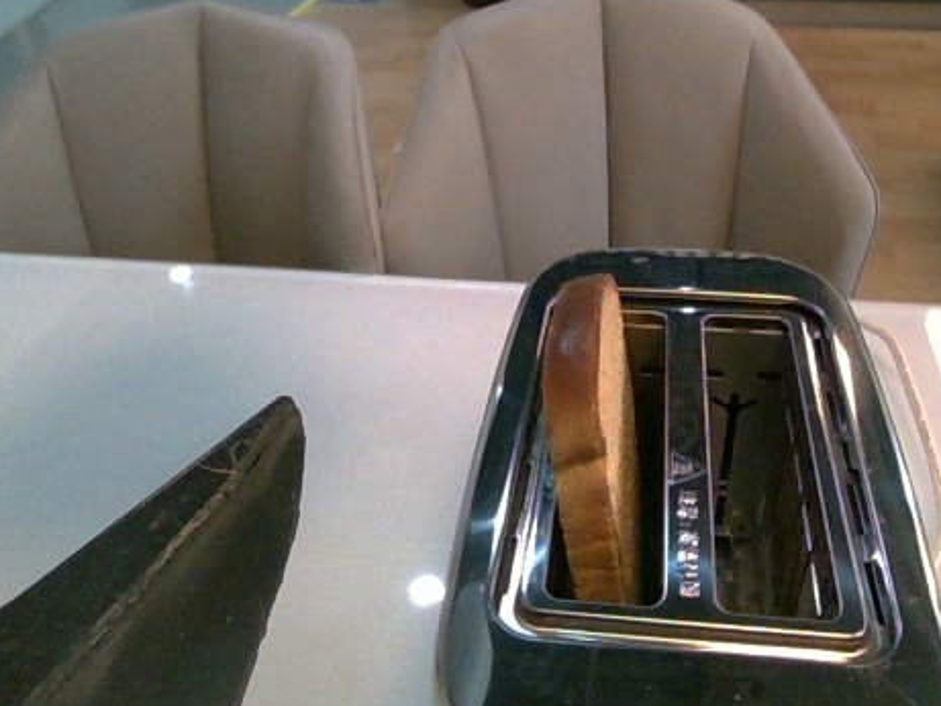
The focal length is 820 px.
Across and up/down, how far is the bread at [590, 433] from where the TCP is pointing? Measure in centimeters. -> left 0.2, down 10.6
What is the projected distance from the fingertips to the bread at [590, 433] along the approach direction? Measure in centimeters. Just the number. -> 11.4
